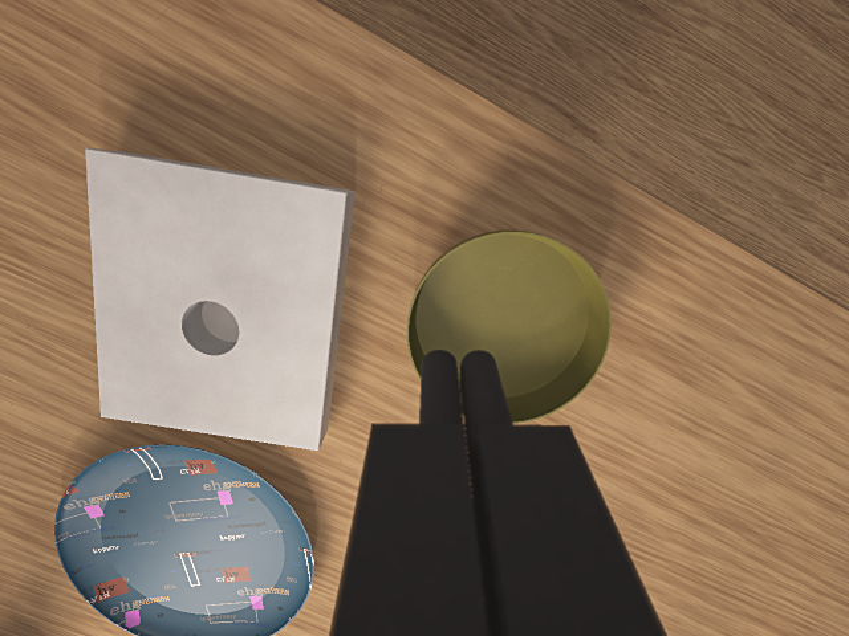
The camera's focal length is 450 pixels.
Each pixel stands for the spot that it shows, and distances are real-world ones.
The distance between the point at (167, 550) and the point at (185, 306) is 189 millimeters.
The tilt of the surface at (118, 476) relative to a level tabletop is 17°.
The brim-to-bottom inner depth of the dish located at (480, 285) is 23 millimeters.
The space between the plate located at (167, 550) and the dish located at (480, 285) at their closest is 123 millimeters.
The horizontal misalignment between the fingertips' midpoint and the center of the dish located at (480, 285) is 31 millimeters.
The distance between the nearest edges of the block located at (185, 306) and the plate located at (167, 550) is 19 millimeters.
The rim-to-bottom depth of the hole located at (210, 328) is 22 millimeters.
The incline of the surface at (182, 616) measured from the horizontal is 14°.
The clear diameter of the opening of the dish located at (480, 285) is 101 millimeters.
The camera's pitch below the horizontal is 73°.
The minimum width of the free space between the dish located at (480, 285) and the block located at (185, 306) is 38 millimeters.
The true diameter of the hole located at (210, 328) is 31 millimeters.
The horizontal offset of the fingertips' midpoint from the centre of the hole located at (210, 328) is 127 millimeters.
